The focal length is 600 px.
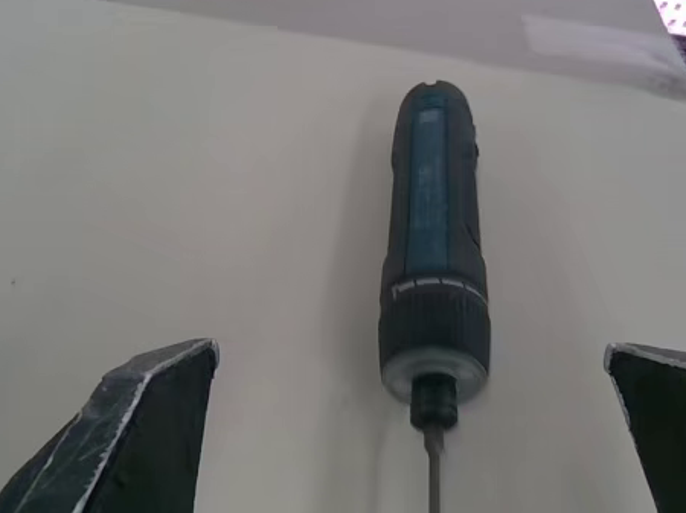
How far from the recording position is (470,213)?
220 mm

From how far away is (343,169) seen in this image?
0.28m

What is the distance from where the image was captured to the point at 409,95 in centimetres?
28.2

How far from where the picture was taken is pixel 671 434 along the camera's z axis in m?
0.08

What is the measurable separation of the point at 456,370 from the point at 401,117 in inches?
5.49

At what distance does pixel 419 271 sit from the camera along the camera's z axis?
0.631 ft

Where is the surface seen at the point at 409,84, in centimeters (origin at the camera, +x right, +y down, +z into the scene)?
(3.8, -9.6, 34.0)

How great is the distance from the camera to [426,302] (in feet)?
0.60

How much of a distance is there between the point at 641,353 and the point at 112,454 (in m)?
0.08

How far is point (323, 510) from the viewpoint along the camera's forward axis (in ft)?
0.56

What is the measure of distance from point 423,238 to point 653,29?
0.36m

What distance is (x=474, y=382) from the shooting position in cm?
17.2

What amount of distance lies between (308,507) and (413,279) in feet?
0.25

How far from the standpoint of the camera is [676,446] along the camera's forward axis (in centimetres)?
8.0

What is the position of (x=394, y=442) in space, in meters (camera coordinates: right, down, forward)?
(0.017, 0.059, 0.188)

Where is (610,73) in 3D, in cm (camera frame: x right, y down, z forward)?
(17.6, -12.0, 38.8)
